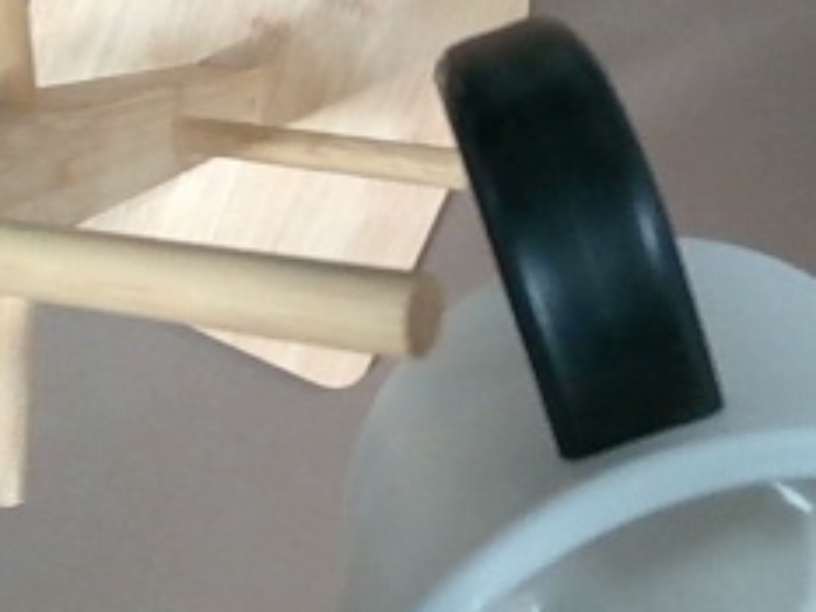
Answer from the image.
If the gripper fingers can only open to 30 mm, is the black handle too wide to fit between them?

no

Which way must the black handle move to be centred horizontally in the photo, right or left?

left

